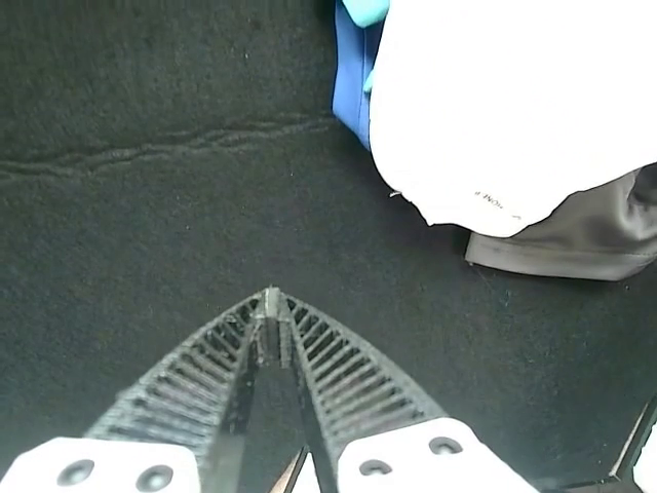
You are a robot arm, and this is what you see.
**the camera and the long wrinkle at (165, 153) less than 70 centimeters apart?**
Yep.

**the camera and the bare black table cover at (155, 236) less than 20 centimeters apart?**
Nope.

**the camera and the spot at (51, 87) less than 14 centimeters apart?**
Nope.

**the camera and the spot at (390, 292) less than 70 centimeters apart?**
Yep.

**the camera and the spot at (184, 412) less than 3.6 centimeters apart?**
Nope.

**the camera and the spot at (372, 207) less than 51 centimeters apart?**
Yep.

